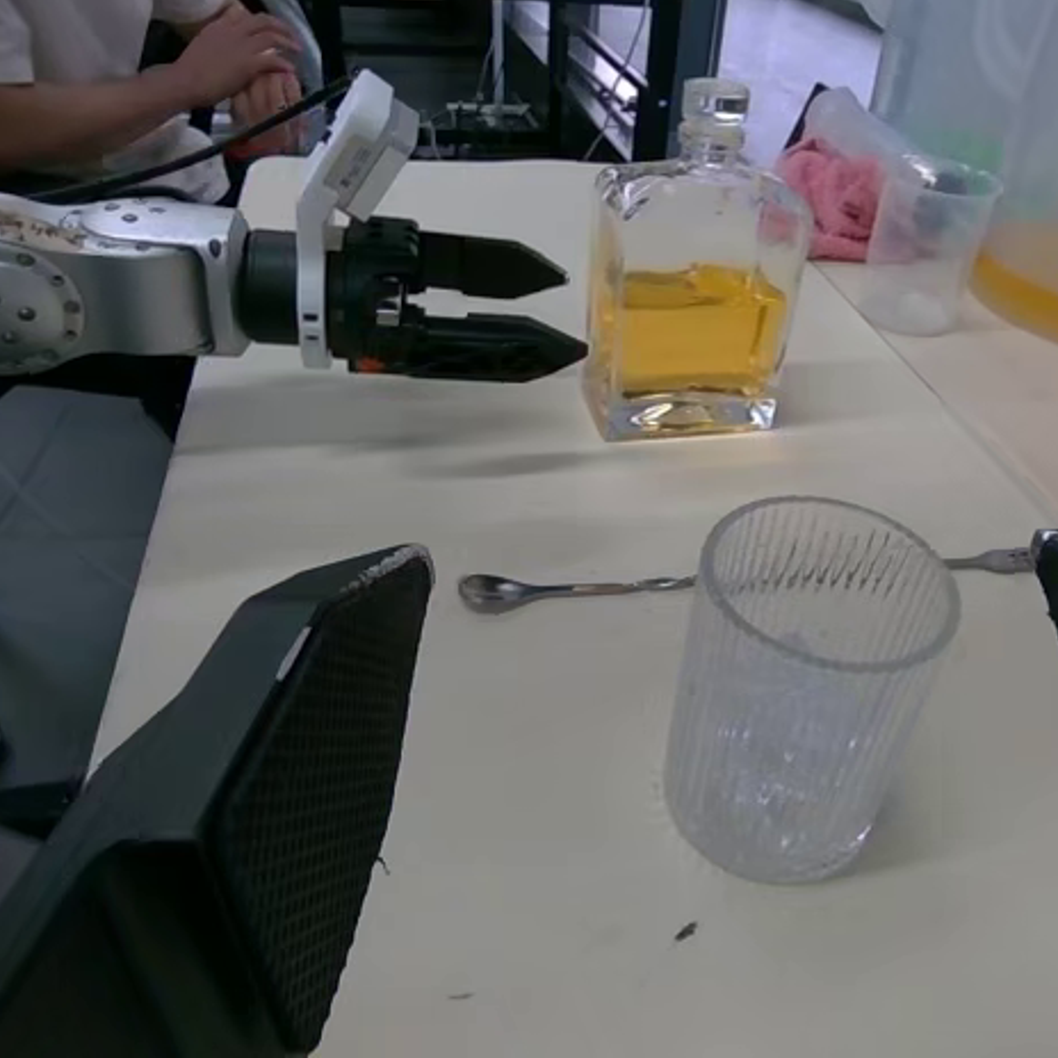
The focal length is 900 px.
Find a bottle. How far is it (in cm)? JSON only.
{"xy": [703, 235], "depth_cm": 40.0}
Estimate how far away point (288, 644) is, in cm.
7.1
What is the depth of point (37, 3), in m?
0.900
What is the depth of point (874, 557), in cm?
26.1
